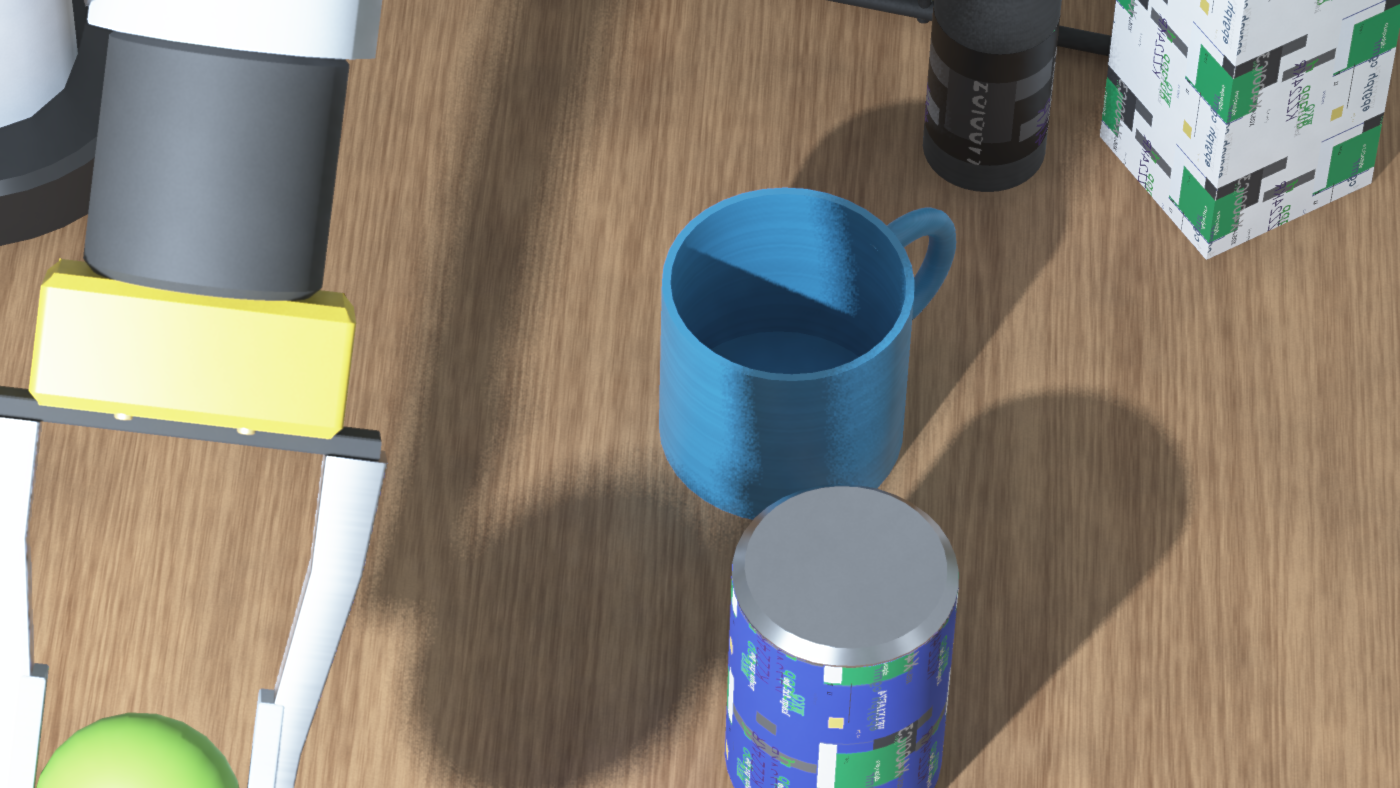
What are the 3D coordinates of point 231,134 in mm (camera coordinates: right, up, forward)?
(-127, 70, 1384)

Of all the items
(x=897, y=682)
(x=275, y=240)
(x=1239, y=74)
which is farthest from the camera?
(x=1239, y=74)

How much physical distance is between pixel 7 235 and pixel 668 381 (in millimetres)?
262

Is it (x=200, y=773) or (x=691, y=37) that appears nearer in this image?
(x=200, y=773)

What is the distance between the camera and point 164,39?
1.386m

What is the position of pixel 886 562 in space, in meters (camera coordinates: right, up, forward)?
(0.061, -0.055, 1.659)

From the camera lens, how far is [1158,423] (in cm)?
183.9

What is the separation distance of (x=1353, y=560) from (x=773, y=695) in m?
0.252

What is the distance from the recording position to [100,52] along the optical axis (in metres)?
1.895

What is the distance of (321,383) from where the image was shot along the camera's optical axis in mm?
1405

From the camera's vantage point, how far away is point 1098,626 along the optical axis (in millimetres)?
1781

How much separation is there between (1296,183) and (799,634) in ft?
1.129

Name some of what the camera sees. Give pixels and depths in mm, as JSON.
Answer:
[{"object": "mug", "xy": [790, 317], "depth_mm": 1850}]

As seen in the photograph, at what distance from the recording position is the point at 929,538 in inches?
65.57

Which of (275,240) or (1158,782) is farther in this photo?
(1158,782)

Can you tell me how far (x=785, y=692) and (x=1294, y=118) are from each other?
33.3 centimetres

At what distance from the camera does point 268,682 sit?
1.759 meters

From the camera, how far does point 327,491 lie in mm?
1419
